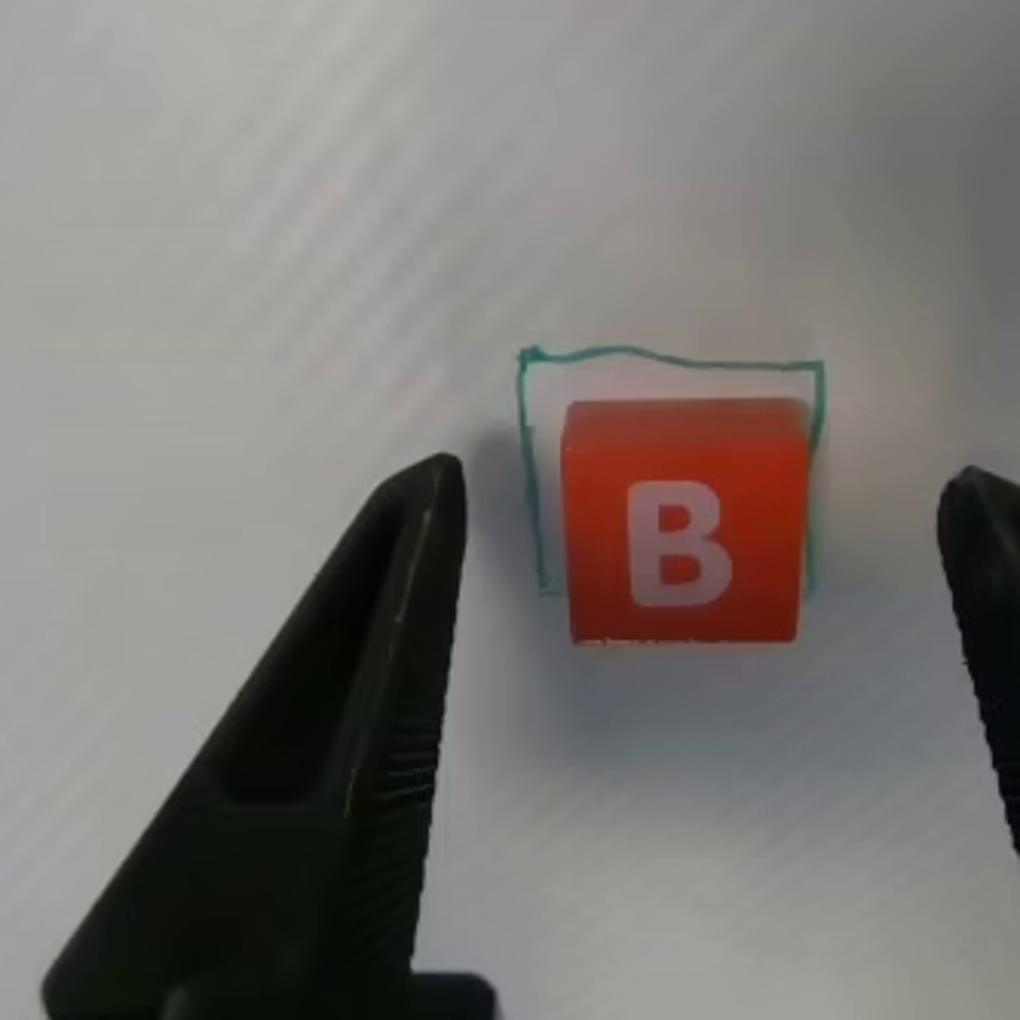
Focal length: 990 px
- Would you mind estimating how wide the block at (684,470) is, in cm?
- Roughly 3.0 cm.
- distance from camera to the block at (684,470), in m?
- Roughly 0.120 m.
